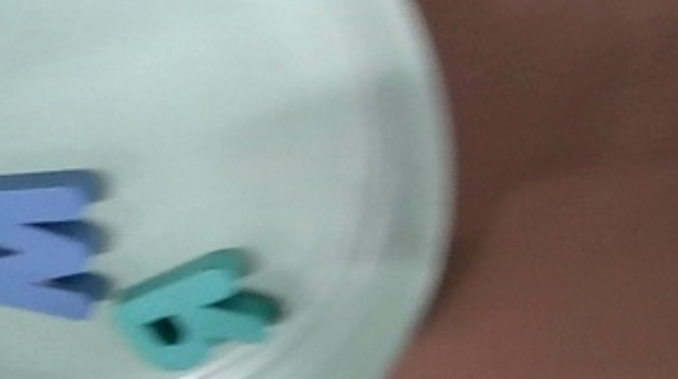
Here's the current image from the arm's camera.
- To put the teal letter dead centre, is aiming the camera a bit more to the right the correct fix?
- no
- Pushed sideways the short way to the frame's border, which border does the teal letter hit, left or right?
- left
